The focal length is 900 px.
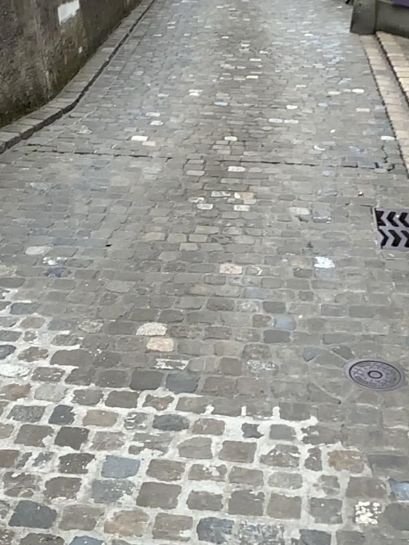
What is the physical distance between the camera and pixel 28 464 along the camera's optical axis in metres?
2.37

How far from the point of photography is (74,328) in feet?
9.98

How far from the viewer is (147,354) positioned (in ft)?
9.52

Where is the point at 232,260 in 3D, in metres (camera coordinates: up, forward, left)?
(0.05, 3.58, -0.11)

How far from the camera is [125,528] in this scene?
2.16 m

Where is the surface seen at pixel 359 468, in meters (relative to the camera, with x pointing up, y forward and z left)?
(-0.50, 2.37, -0.40)

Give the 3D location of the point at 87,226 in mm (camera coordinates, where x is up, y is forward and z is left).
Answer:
(198, 3882, 494)

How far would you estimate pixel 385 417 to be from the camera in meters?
2.58

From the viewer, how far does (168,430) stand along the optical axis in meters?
2.52

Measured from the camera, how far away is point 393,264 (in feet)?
11.7

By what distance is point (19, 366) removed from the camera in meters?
2.81

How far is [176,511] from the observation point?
2216 mm
